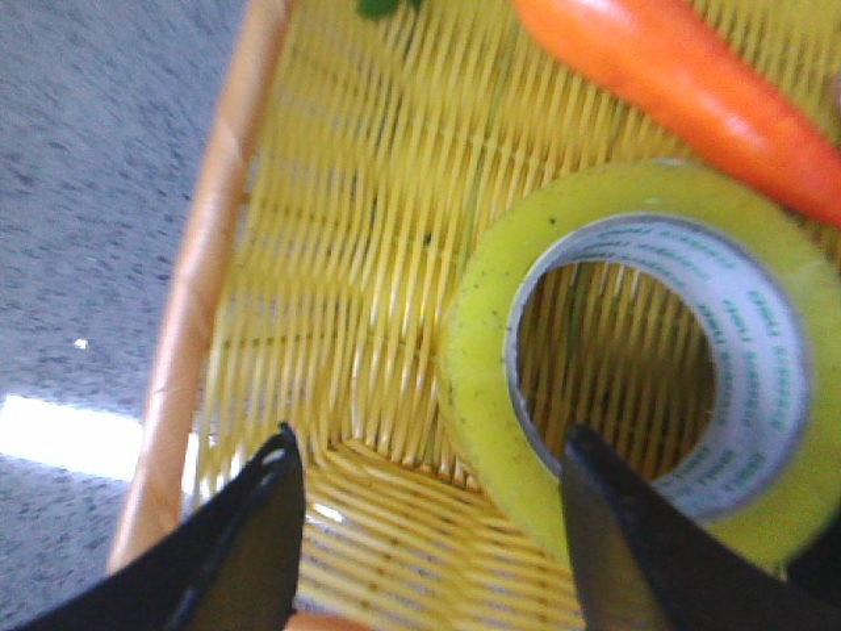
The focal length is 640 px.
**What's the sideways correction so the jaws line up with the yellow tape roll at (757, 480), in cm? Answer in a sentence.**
The off-center distance of the yellow tape roll at (757, 480) from the gripper centerline is 9.0 centimetres right.

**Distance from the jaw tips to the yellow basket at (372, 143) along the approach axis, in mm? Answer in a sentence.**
Moving straight along its axis, the tool tip reaches the level of the yellow basket at (372, 143) after 136 millimetres.

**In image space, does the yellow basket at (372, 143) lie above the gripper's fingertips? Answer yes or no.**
Yes.

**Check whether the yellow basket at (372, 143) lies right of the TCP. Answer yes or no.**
No

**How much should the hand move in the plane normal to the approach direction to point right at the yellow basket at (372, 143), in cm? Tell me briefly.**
Shift 1.8 centimetres left and 4.3 centimetres up.

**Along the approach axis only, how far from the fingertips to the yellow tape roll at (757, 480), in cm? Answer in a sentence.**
The along-axis distance from the fingertips to the yellow tape roll at (757, 480) works out to 4.8 centimetres.

